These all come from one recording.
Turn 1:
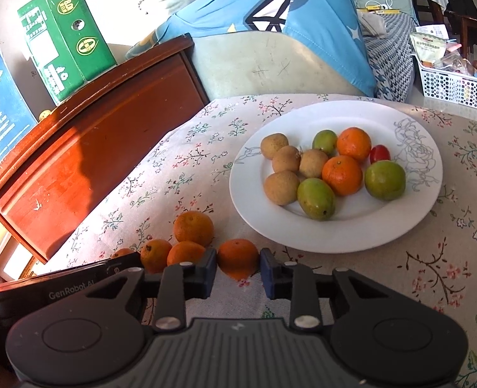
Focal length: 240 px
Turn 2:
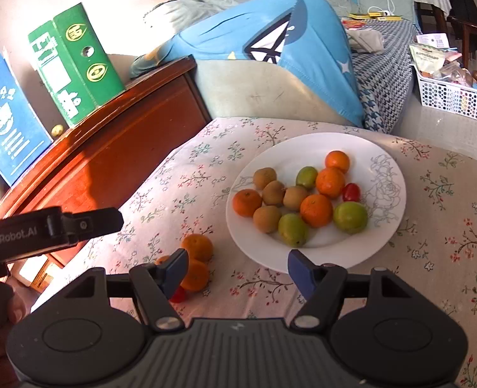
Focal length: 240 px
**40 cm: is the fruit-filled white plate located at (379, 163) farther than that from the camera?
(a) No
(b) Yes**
a

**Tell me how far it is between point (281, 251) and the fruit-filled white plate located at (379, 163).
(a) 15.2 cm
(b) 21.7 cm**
a

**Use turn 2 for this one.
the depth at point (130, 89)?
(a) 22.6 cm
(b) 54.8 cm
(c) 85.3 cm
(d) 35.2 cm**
d

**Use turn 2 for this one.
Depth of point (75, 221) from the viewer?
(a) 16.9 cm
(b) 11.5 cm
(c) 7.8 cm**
b

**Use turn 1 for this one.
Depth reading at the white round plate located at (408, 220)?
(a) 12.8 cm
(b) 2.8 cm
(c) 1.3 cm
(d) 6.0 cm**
a

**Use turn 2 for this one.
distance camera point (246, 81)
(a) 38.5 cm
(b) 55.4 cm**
a

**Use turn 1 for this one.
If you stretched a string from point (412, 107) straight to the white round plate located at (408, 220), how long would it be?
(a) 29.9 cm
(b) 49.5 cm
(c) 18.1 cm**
c

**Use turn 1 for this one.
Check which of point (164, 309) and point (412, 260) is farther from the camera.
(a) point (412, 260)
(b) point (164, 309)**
a

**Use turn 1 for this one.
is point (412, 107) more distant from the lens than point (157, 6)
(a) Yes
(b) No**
b

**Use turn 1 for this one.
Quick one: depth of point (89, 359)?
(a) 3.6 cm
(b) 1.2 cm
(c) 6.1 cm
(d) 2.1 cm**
a

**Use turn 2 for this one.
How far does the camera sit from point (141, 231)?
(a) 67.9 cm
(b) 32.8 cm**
b

